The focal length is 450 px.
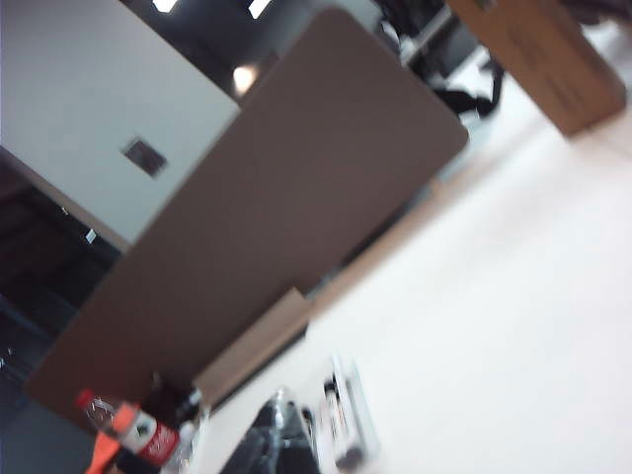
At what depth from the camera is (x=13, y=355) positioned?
13.206ft

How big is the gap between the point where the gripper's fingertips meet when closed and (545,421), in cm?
26.7

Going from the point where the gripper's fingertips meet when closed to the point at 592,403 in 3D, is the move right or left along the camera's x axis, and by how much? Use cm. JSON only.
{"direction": "right", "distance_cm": 17.6}

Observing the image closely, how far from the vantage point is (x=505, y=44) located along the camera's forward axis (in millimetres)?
495

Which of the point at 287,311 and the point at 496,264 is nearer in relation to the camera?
the point at 496,264

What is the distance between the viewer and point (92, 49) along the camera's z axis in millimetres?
2359

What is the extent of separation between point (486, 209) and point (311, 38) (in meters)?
0.36

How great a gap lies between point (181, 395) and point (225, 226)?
47.9 cm

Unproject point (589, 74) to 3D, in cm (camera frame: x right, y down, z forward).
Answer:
(28.2, -17.0, 47.5)

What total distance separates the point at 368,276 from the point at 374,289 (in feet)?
0.20

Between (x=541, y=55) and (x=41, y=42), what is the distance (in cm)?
257.6

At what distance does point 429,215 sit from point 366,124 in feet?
0.58

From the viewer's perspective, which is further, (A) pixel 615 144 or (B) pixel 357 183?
(B) pixel 357 183

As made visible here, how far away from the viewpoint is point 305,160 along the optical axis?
76.3 cm

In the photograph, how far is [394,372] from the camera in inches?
18.94

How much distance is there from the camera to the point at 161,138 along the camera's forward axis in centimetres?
245.8

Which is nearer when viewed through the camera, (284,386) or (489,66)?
(284,386)

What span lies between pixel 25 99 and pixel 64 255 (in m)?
2.83

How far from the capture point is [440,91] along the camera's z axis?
81.2 centimetres

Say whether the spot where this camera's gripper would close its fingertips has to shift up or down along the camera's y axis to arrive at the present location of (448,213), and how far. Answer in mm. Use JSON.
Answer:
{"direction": "up", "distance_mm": 69}

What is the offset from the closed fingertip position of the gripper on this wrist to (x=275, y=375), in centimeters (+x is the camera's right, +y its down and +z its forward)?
(-7.1, 20.3, 67.4)

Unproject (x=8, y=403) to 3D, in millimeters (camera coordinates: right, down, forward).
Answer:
(-2505, 1343, 3584)

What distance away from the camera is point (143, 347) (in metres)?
1.01

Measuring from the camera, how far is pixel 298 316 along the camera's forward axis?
2.864ft

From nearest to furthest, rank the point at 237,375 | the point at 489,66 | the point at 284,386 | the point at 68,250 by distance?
1. the point at 284,386
2. the point at 237,375
3. the point at 489,66
4. the point at 68,250

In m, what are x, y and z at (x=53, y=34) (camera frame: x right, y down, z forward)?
(-1.374, -1.034, 2.306)

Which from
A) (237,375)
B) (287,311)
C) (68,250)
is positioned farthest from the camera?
(68,250)
